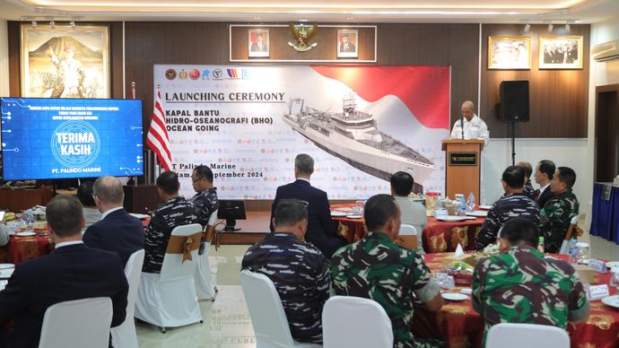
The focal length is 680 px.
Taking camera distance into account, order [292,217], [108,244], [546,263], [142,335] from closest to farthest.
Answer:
[546,263], [292,217], [108,244], [142,335]

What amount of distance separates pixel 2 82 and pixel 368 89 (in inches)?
233

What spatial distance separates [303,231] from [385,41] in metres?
8.30

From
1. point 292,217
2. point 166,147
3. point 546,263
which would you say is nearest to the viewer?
point 546,263

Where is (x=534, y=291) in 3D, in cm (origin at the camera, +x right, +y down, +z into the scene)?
(91, 47, 274)

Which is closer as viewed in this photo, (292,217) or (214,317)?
(292,217)

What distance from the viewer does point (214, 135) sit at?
11.3 m

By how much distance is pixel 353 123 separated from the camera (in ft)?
37.0

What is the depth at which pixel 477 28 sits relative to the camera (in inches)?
449

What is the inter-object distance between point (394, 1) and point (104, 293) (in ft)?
28.1

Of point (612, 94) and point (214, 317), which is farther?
point (612, 94)

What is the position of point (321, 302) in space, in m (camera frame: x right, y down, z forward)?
(0.06, 0.65, 3.42)

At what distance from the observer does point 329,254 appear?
5688 millimetres

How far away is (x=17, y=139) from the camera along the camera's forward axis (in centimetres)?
948

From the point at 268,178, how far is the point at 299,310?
26.4ft

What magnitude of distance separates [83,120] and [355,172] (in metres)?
4.40

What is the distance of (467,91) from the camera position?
11.4 m

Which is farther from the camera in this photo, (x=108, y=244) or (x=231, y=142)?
(x=231, y=142)

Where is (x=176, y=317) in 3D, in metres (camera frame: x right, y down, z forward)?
(-1.10, 1.19, 5.59)

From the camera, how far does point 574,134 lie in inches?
456

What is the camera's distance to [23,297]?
284 cm

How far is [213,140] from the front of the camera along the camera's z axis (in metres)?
11.3

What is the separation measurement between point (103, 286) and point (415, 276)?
1382 mm
